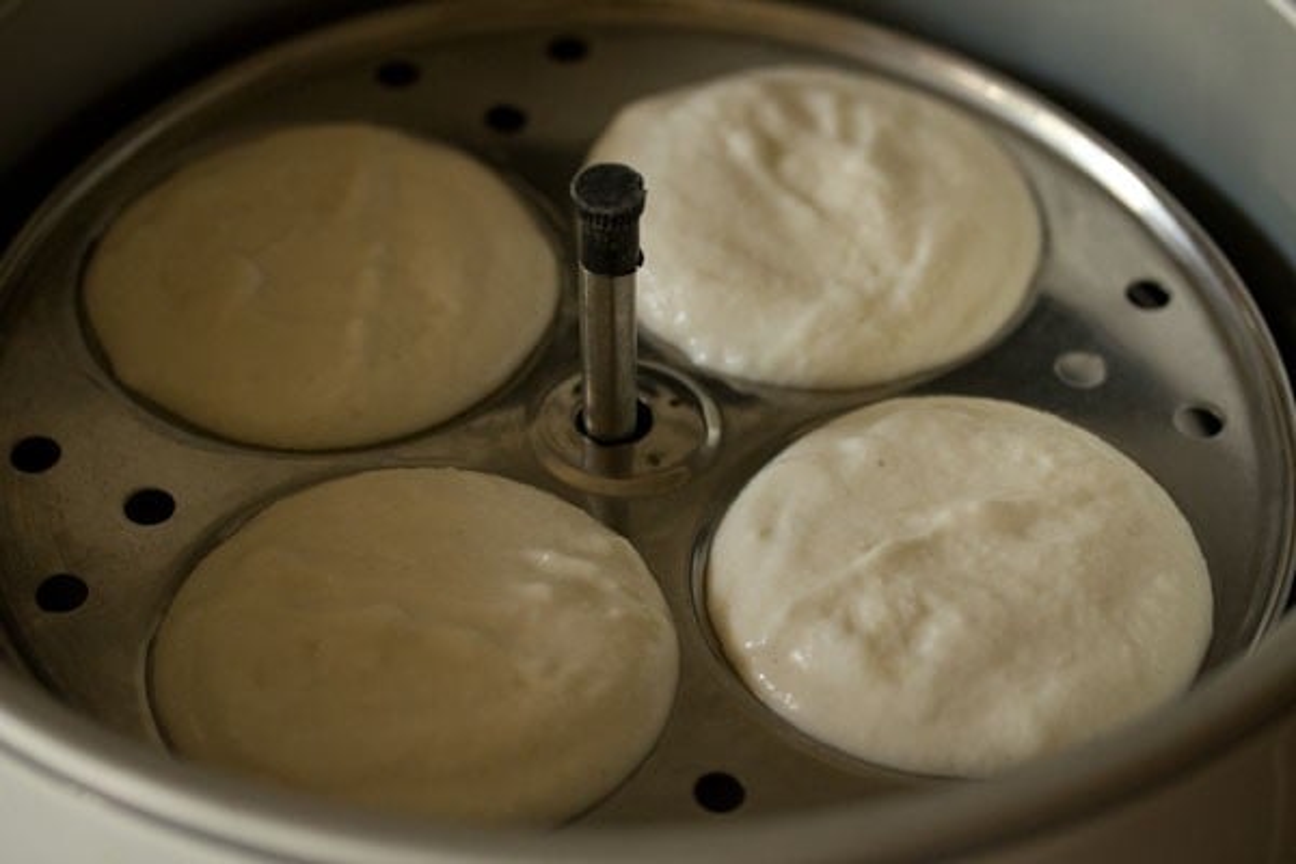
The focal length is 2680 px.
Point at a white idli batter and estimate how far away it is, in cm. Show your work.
Pixel: (420, 651)
Opposite edges: (156, 642), (675, 659)
Apparent span = √((675 - 156)² + (659 - 642)²) = 519 px
Real span ≈ 7.7 cm
Distance = focal length × real span / apparent span = 2680 × 7.7 / 519 = 39.8 cm
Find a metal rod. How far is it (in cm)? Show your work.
Pixel: (610, 299)
Opposite edges: (608, 165), (610, 443)
Apparent span = √((610 - 608)² + (443 - 165)²) = 278 px
Real span ≈ 4.2 cm
Distance = focal length × real span / apparent span = 2680 × 4.2 / 278 = 40.5 cm
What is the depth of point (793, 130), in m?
0.476
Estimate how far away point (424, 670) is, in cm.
39.1
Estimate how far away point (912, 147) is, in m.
0.471
